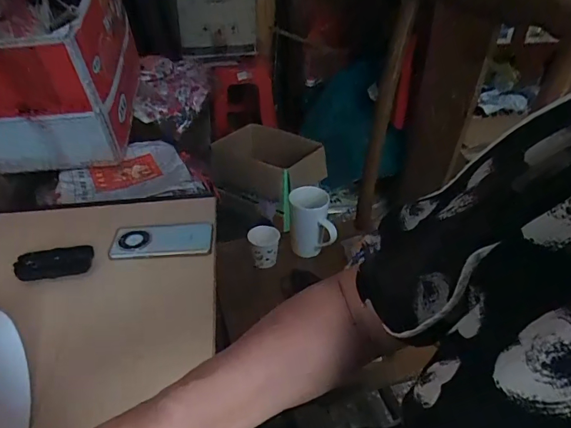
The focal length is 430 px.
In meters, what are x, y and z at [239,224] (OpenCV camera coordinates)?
(-0.178, 0.042, 1.649)

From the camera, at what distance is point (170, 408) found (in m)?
0.250

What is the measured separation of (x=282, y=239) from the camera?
964 mm

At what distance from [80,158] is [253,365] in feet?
3.557

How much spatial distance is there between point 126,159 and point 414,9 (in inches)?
34.02

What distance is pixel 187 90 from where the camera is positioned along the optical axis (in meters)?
1.534

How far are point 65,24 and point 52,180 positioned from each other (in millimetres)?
507

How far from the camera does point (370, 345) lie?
1.253ft

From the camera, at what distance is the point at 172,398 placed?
0.837 feet

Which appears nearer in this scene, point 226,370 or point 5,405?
point 226,370

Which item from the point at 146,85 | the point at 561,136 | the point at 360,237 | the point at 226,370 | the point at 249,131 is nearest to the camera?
the point at 561,136

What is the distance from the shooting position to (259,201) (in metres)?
1.754

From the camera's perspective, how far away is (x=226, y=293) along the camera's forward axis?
890 millimetres

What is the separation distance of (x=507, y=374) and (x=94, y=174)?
117.9 cm

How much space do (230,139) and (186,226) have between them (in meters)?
1.058

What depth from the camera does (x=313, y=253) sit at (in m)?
0.984

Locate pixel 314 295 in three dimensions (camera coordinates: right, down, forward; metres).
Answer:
(0.025, 0.071, 0.378)

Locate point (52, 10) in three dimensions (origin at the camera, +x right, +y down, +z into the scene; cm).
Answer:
(-47.9, -41.7, 86.5)

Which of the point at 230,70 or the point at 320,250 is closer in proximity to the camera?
the point at 320,250

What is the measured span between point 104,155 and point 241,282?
0.597m

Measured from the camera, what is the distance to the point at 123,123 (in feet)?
4.122

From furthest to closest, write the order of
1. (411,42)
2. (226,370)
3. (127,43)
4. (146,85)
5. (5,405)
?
(146,85) → (127,43) → (411,42) → (5,405) → (226,370)
